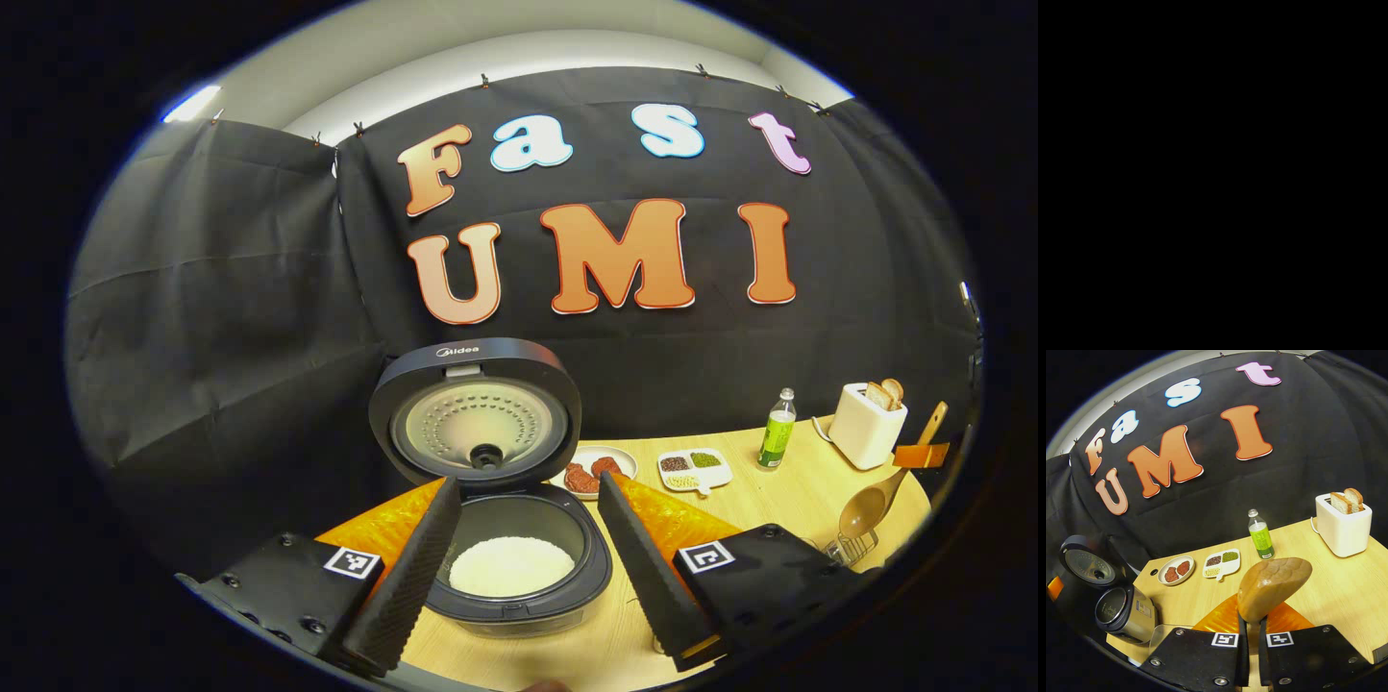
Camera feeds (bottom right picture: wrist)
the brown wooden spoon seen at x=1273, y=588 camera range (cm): 7.0
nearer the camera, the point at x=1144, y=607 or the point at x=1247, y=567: point at x=1144, y=607
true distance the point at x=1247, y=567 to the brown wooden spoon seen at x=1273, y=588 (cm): 48.1
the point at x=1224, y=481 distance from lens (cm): 66.8
